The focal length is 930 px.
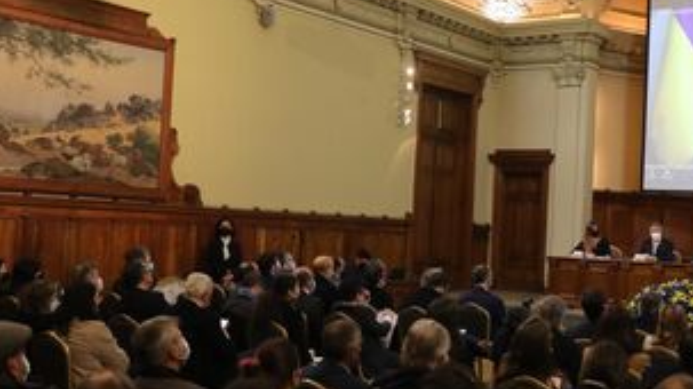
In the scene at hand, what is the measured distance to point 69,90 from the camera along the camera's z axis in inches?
352

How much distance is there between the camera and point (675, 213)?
13839 mm

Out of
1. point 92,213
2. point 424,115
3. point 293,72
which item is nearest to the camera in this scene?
point 92,213

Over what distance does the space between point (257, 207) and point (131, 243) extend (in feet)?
5.73

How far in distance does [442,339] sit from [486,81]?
435 inches

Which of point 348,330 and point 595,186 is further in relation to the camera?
point 595,186

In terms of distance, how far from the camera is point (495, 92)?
14320 mm

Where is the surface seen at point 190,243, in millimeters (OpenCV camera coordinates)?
(-1573, 500, 9839)

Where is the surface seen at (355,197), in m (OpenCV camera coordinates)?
(0.13, 0.04, 11.93)

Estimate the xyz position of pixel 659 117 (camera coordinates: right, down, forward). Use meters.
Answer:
(4.39, -1.07, 12.63)

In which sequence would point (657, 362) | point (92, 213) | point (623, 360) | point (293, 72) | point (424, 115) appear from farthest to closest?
point (424, 115)
point (293, 72)
point (92, 213)
point (657, 362)
point (623, 360)

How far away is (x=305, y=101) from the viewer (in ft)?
36.9

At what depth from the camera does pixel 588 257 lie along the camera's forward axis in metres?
11.4

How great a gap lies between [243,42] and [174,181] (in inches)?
71.3

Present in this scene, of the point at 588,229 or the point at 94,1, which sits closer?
the point at 94,1

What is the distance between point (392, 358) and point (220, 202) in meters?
5.81

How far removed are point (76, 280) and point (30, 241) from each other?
366 cm

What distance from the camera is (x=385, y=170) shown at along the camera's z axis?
12363 millimetres

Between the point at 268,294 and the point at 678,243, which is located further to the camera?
the point at 678,243

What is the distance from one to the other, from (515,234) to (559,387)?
10512 millimetres

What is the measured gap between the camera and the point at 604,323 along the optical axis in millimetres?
4366

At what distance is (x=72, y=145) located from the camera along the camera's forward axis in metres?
8.97

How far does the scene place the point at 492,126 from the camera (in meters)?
14.4
